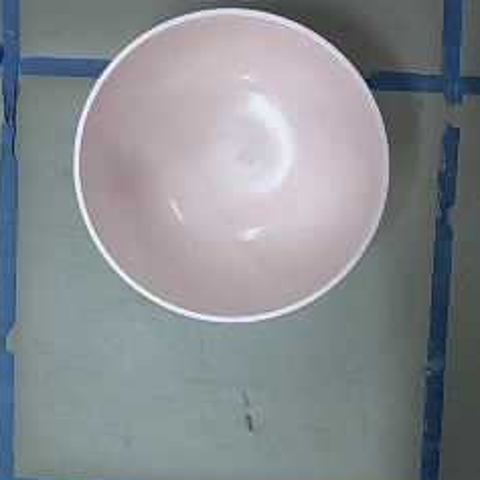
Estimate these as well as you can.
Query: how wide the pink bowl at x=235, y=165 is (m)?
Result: 0.150 m.
